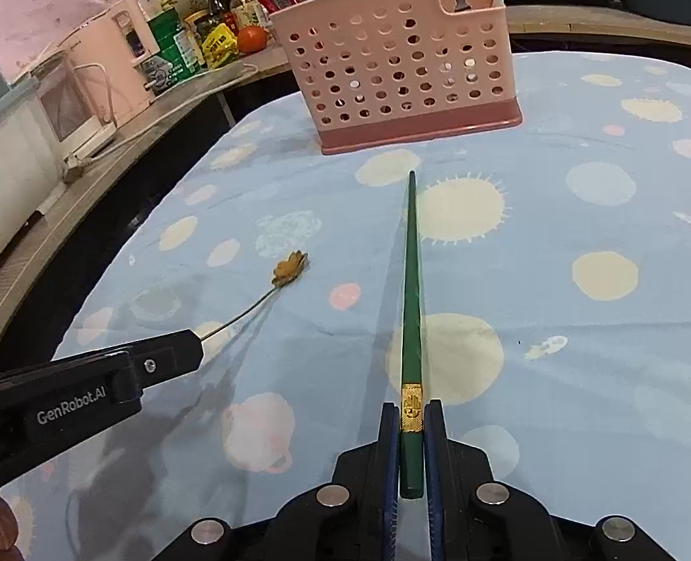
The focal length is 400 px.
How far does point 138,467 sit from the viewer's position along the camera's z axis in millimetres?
192

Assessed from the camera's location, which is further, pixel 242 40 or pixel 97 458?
pixel 242 40

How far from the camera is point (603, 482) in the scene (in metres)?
0.111

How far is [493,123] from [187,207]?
30.7cm

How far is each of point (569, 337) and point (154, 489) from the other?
0.729 ft

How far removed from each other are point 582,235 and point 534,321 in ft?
0.218

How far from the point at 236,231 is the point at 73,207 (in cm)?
24.2

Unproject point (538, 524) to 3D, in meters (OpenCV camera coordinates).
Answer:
(0.034, 0.044, 0.058)

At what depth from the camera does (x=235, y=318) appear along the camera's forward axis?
247 mm

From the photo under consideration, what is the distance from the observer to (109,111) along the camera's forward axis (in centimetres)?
64.3

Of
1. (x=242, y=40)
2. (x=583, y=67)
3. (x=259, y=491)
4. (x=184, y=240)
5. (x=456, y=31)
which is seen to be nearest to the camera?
(x=259, y=491)

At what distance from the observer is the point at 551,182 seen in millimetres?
234

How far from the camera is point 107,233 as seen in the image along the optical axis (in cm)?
60.6

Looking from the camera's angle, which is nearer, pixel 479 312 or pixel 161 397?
pixel 479 312

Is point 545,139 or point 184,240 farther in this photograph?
point 184,240

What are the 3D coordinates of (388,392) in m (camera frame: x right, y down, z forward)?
(0.018, 0.049, 0.174)

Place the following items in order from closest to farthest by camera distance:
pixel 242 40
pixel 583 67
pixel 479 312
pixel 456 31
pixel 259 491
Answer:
pixel 259 491 → pixel 479 312 → pixel 456 31 → pixel 583 67 → pixel 242 40

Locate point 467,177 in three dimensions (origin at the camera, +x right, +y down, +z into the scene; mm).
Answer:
(82, -73, 266)

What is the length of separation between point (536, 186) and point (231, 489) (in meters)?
0.247

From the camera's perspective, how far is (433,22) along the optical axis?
259 millimetres

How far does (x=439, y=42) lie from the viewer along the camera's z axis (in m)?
0.270

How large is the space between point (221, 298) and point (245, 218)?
9.1 cm

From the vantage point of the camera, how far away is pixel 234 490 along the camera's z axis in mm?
165
